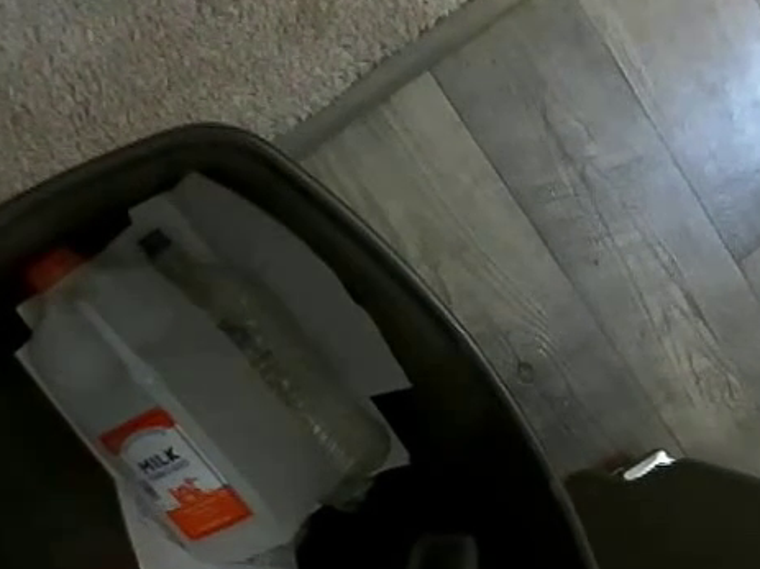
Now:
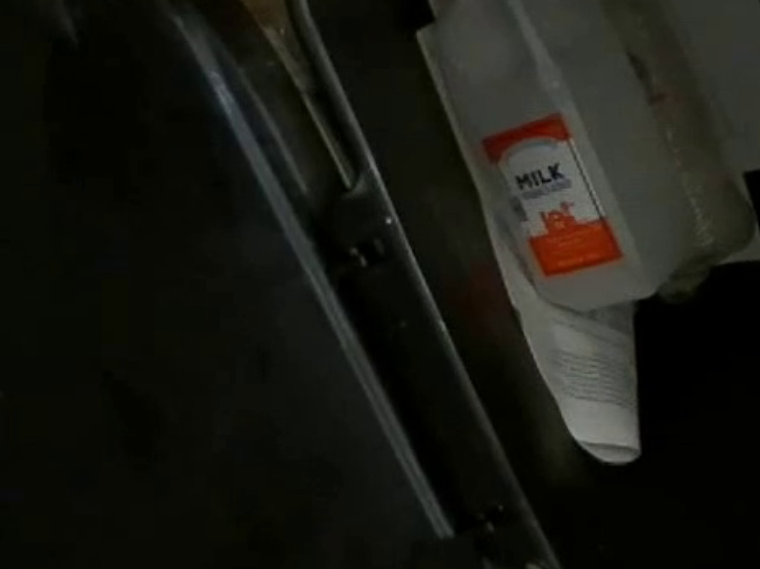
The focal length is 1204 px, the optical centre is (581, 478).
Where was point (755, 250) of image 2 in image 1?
[399, 457]
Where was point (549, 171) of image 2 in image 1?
[165, 454]
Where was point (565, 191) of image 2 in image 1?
[185, 468]
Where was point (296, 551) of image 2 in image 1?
out of view
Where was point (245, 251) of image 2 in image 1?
out of view
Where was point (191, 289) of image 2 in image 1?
out of view
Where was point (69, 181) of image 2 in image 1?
out of view
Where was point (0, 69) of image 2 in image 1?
out of view
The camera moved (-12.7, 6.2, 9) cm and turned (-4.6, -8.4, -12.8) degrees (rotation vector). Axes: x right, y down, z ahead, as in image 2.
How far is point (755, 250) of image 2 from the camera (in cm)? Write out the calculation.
Same point in image 1: (399, 457)
Lens distortion: small
Without the rotation = (399, 457) rotated by (4.6, 8.4, 12.8) degrees = (595, 341)
Parallax in x = 595 - 755 = -160 px
Pixels from centre = 595 - 581 = 14 px
Depth = (focal length * move right - pixels from centre * move ahead) / parallax = (1204 * (-12.7) - 14 * 9) / (-160) = (-15290.8 - 126) / (-160) = -15416.8 / (-160) = 96.4 cm
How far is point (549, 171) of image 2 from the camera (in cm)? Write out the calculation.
Same point in image 1: (165, 454)
Lens distortion: small
Without the rotation = (165, 454) rotated by (4.6, 8.4, 12.8) degrees = (376, 291)
Parallax in x = 376 - 549 = -173 px
Pixels from centre = 376 - 581 = -205 px
Depth = (focal length * move right - pixels from centre * move ahead) / parallax = (1204 * (-12.7) - (-205) * 9) / (-173) = (-15290.8 - (-1845)) / (-173) = -13445.8 / (-173) = 77.7 cm
